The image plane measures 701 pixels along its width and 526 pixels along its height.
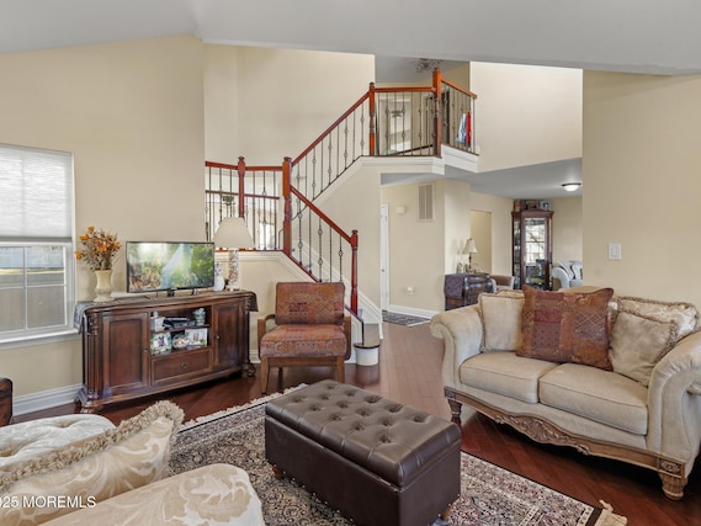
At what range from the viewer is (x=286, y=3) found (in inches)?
99.3

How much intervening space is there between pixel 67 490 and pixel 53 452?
9 cm

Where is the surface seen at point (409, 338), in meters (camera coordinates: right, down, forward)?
(0.87, 1.10, 5.30)

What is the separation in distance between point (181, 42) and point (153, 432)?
159 inches

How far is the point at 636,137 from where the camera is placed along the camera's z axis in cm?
277

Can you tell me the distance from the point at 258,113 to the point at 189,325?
180 inches

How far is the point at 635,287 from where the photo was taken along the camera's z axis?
9.17 ft

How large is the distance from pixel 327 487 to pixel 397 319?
16.5ft

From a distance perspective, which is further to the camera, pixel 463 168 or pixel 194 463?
pixel 463 168

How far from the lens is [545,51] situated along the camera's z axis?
8.03 ft

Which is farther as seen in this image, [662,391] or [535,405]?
[535,405]

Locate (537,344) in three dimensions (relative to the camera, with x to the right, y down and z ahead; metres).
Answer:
(1.33, 0.57, 2.53)

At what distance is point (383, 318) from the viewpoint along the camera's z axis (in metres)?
6.78

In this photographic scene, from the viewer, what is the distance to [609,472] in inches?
81.2

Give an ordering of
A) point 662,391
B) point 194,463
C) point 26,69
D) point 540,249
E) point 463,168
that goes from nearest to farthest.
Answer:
1. point 662,391
2. point 194,463
3. point 26,69
4. point 463,168
5. point 540,249

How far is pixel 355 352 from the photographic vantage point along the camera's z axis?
415 centimetres

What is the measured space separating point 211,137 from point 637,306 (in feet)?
20.9

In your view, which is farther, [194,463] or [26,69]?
[26,69]

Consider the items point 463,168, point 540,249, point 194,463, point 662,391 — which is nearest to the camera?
point 662,391

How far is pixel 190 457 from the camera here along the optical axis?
2.27 meters

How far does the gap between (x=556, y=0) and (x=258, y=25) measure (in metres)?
2.08

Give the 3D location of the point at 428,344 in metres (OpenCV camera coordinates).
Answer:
(1.06, 1.10, 4.92)

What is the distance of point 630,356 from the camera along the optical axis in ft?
7.14
